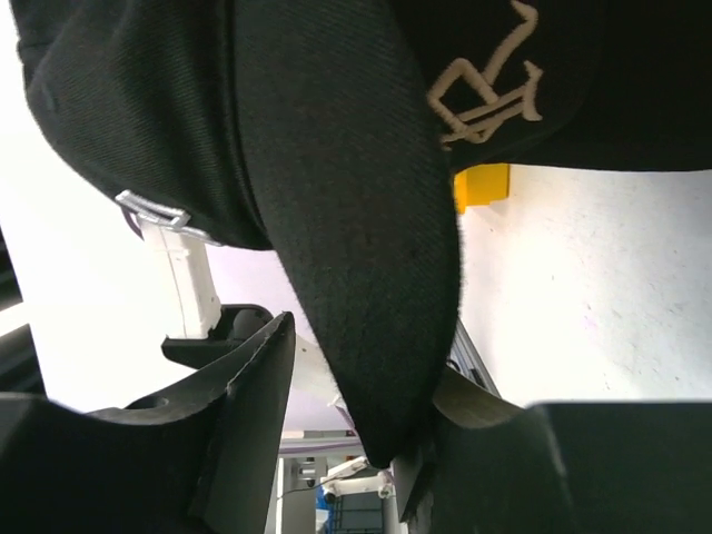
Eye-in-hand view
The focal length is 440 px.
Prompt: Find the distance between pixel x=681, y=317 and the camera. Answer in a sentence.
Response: In this image, the depth of pixel x=681, y=317 is roughly 8.9 inches.

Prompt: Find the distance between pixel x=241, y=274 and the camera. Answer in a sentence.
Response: In this image, the depth of pixel x=241, y=274 is roughly 36.5 inches.

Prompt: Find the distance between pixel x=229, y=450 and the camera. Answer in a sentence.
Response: In this image, the depth of pixel x=229, y=450 is roughly 2.9 inches.

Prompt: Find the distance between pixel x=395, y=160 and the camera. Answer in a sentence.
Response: In this image, the depth of pixel x=395, y=160 is roughly 3.0 inches.

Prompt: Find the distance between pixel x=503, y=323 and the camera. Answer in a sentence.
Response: In this image, the depth of pixel x=503, y=323 is roughly 21.6 inches.

